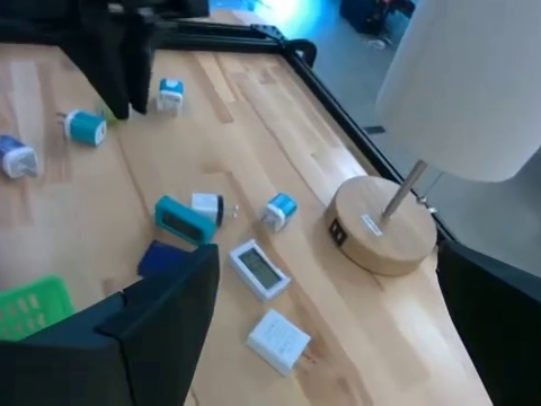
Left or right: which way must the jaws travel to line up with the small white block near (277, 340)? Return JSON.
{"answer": "left"}
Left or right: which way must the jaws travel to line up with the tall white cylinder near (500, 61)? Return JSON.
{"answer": "right"}
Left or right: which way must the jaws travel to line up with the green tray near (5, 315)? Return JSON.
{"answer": "left"}
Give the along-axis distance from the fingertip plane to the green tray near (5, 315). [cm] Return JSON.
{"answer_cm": 11.7}
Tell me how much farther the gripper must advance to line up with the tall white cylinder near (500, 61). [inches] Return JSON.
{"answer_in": 6.9}
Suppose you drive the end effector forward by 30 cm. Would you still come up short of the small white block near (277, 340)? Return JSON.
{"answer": false}
